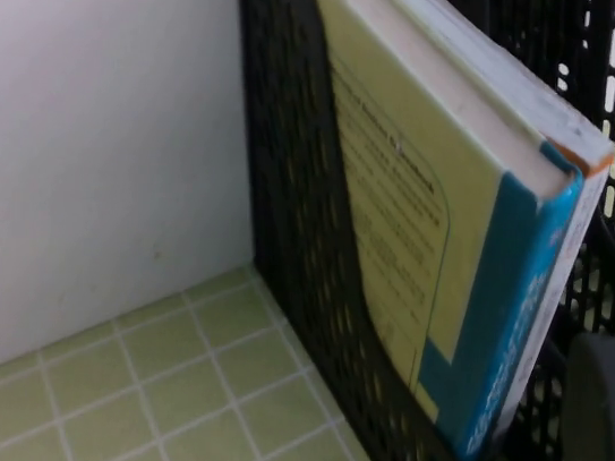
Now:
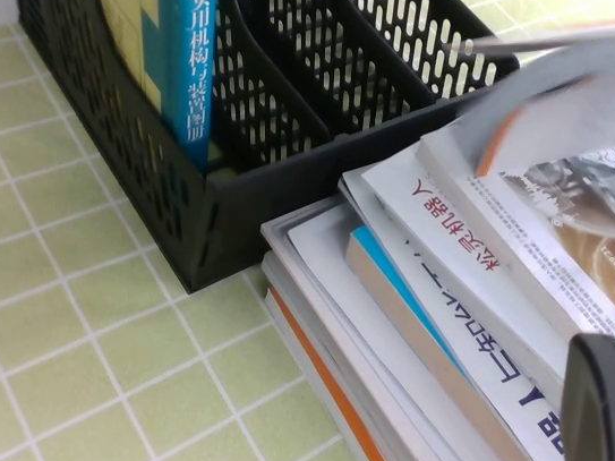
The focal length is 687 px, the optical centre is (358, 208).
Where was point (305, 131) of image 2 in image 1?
hidden
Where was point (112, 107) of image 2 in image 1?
[366, 386]
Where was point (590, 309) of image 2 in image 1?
out of view
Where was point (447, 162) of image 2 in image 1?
out of view
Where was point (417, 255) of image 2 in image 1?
out of view
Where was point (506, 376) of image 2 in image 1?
out of view
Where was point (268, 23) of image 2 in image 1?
hidden
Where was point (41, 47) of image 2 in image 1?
[278, 294]
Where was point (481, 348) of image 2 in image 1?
out of view
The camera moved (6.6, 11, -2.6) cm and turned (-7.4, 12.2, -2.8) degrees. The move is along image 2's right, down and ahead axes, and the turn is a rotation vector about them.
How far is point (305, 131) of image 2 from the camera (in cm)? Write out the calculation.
Match in image 1: hidden, so can't triangulate
Depth ≈ 42.0 cm
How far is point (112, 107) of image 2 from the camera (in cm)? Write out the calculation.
Match in image 1: (366, 386)
Lens distortion: small
Corrected for the turn = (366, 386) rotated by (7.4, -12.2, 2.8) degrees = (213, 293)
Shift in y = 293 − 107 = 186 px
Pixels from centre = 293 − 208 = 85 px
Depth = (focal length × move down − pixels from centre × move ahead) ÷ shift = (687 × 11 − 85 × (-2.6)) ÷ 186 = (7557 − (-221)) ÷ 186 = 7778 ÷ 186 = 41.8 cm
